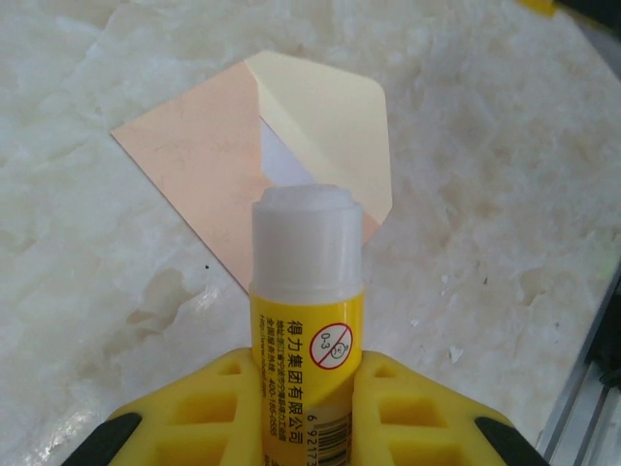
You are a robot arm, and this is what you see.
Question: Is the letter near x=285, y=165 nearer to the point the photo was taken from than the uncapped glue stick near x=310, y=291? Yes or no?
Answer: No.

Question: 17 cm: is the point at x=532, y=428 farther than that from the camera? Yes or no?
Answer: Yes.

